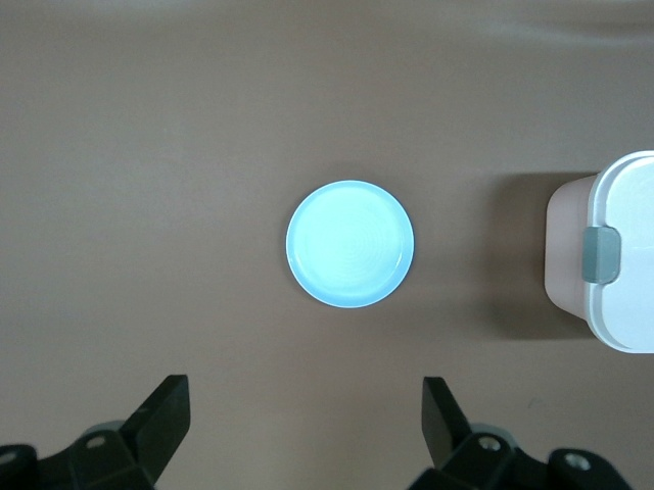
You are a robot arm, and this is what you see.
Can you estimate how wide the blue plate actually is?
In reality, the blue plate is 0.19 m wide.
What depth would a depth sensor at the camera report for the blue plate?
The z-distance from the camera to the blue plate is 0.59 m.
